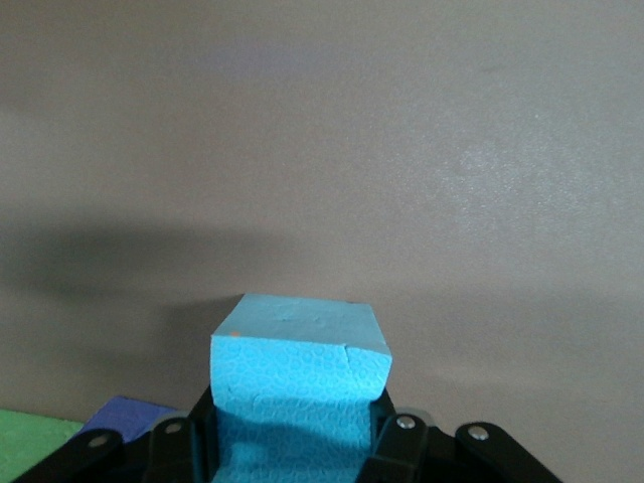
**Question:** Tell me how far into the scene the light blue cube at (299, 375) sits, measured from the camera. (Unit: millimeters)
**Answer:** approx. 122mm

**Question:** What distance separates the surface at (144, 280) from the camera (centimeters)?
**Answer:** approx. 18.2cm

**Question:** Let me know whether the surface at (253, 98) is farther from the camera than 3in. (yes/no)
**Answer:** yes

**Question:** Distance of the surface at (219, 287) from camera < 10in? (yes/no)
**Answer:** yes

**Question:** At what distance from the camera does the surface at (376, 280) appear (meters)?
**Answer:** approx. 0.184m

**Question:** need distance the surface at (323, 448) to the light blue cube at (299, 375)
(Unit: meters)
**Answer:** approx. 0.025m

